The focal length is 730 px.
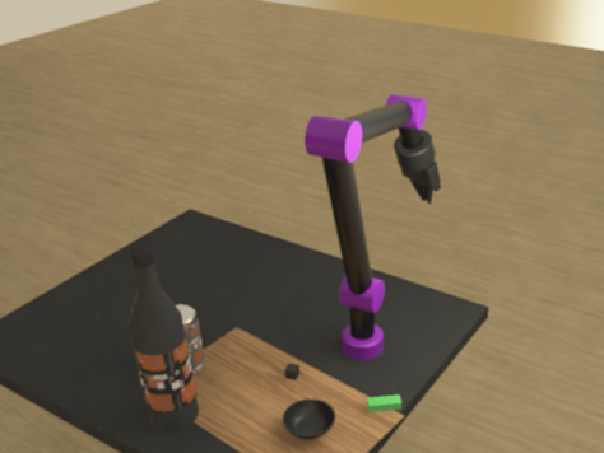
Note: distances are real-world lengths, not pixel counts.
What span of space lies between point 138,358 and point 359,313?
36.5cm

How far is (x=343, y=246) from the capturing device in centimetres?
111.4

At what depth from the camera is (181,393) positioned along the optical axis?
1097 mm

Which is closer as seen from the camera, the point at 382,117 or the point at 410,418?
the point at 382,117

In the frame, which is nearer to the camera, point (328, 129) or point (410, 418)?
point (328, 129)

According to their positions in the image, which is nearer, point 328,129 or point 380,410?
point 328,129

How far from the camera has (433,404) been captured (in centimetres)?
207.3

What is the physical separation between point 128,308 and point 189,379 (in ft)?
1.184

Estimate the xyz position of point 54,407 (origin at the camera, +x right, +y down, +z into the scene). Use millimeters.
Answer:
(-400, 294, 1197)

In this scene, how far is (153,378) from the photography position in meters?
1.071

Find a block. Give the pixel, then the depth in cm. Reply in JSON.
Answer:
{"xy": [384, 404], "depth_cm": 112.6}

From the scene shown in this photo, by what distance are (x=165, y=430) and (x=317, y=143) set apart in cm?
50.5

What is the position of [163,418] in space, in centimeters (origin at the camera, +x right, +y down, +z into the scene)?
(-21.0, 29.1, 110.9)

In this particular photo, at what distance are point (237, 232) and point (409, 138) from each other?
1.676 ft

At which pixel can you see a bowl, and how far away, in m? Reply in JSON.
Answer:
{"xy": [309, 419], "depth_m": 1.121}

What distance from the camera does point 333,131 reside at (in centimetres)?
96.5

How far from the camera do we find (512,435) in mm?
1944

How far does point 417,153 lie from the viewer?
1322 mm

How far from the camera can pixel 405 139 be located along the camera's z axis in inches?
51.88
